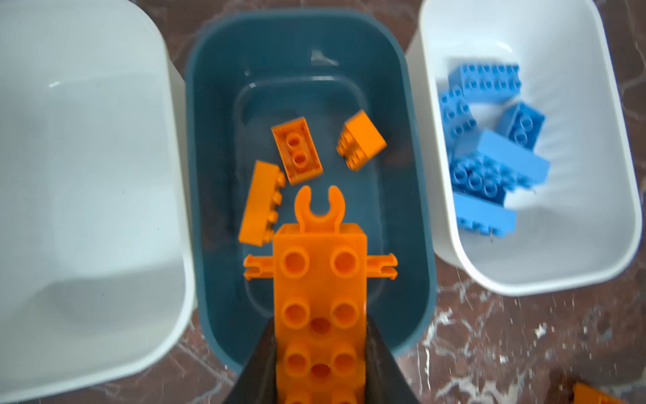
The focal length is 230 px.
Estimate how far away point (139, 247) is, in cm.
20.7
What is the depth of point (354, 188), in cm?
23.0
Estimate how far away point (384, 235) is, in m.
0.225
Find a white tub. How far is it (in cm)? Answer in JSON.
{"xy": [573, 243], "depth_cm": 20.8}
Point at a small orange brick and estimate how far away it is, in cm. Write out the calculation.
Position in the image: (263, 198)
Edges: (246, 200), (274, 207)
Apparent span = √((274 − 246)² + (207 − 200)²) = 29 px
Actual span ≈ 2.3 cm
Depth = focal length × actual span ÷ apparent span = 230 × 2.3 ÷ 29 = 18.2 cm
